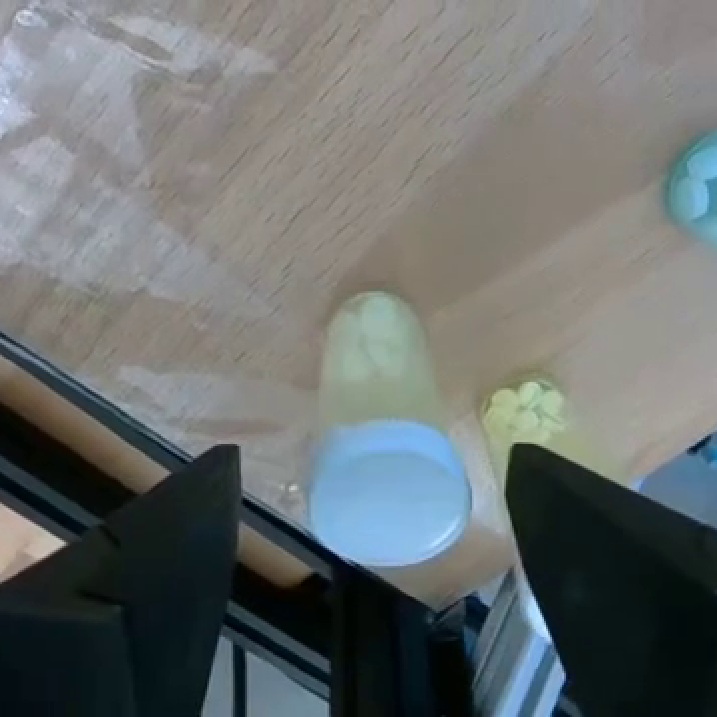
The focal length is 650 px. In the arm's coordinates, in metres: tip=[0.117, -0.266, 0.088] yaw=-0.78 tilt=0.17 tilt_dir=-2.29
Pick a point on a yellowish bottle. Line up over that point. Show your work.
Yellowish bottle: pixel (391, 494)
Spot straight below the gripper: (370, 476)
Offset right in the image: about 0.003 m
Offset up in the image: about 0.000 m
Image right, in the arm's axes = (cos(yaw), sin(yaw)) = (cos(-0.78), sin(-0.78)) = (0.711, -0.703)
Image up, in the arm's axes = (-sin(yaw), cos(yaw)) = (0.703, 0.711)
Move = offset right * image right + offset up * image up = 0.003 * (0.711, -0.703) + 0.000 * (0.703, 0.711) = (0.002, -0.002) m
Goal = tip + move = (0.117, -0.266) + (0.002, -0.002) = (0.119, -0.268) m
Distance to move = sqrt(0.002^2 + (-0.002)^2) = 0.003 m
Lined up already (within 0.02 m)? 0.003 < 0.02, so yes
